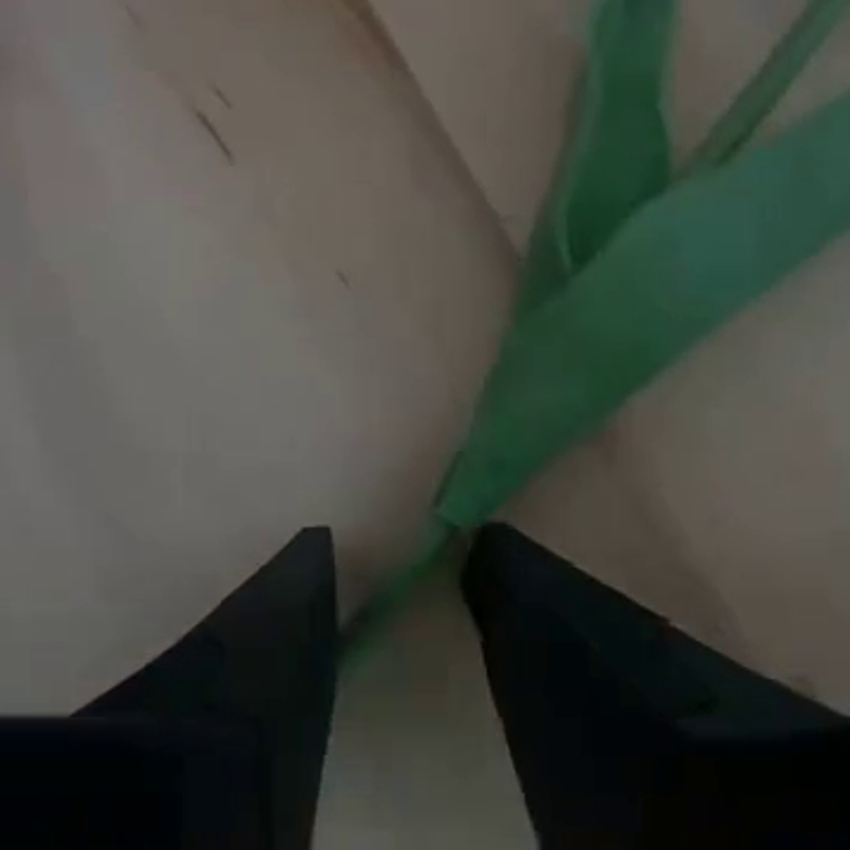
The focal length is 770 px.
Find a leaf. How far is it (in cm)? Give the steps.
Location: (749, 219)
Opposite edges: (703, 177), (780, 282)
Apparent size = √((780 − 703)² + (282 − 177)²) = 130 px
Real size ≈ 1.7 cm
Distance from the camera = focal length × real size / apparent size = 770 × 1.7 / 130 = 10.1 cm
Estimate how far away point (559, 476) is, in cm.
10.3
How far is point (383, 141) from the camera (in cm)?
11.0
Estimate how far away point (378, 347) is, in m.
0.107
